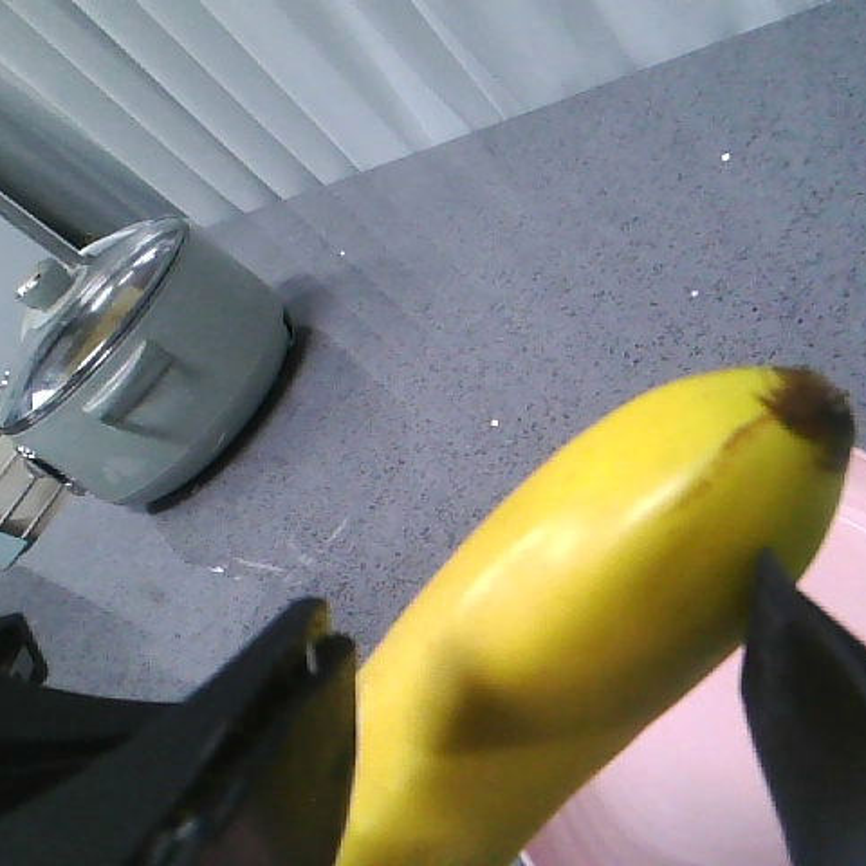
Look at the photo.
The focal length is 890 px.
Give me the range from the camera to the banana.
12 centimeters.
